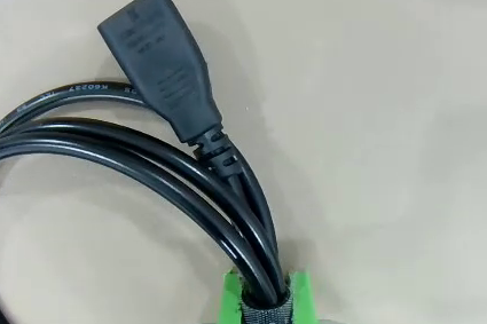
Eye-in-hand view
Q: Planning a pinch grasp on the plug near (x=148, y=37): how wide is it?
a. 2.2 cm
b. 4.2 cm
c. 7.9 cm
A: a. 2.2 cm
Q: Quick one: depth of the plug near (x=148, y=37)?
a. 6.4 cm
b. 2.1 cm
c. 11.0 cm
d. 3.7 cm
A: c. 11.0 cm
